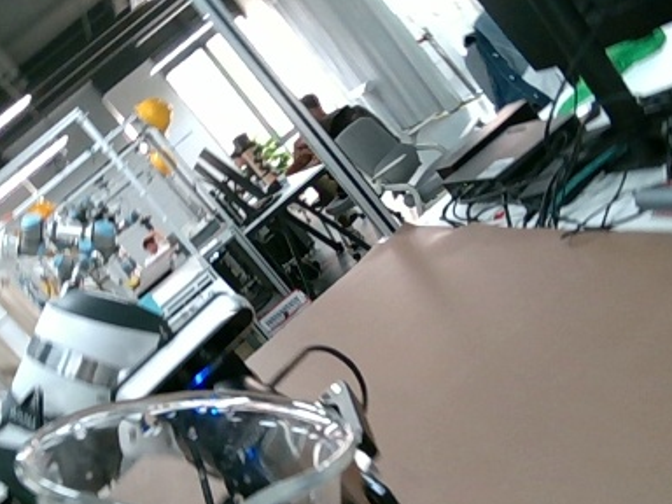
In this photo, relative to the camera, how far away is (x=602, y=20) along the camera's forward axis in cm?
97.7

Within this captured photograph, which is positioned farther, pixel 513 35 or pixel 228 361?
pixel 513 35

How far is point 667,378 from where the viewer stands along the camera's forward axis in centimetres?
56.3

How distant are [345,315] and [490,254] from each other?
33.2 cm

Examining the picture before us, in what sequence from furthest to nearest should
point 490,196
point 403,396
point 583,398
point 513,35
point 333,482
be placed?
point 490,196
point 513,35
point 403,396
point 583,398
point 333,482

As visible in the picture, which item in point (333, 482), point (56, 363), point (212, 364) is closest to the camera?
point (333, 482)

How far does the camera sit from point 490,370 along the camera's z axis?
2.470 ft

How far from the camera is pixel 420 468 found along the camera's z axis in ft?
2.221

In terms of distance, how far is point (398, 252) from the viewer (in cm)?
137.8

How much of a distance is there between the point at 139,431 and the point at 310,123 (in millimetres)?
1364

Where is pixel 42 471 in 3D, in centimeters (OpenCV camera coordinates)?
(-4.9, 3.6, 10.6)

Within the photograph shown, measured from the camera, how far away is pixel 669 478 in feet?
1.555

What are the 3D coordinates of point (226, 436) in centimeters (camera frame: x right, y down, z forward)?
(-2.0, 3.4, 12.3)

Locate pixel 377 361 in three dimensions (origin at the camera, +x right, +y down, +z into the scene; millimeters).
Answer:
(57, 159, 985)

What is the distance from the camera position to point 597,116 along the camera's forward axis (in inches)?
44.71

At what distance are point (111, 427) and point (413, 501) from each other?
57.2 centimetres

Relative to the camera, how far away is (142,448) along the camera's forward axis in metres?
0.118

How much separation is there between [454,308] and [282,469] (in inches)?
33.93

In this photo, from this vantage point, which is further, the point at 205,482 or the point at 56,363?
the point at 56,363

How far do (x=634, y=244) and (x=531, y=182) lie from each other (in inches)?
13.94

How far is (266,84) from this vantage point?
4.747ft

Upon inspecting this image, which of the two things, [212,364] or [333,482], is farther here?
[212,364]

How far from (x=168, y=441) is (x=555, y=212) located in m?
0.953
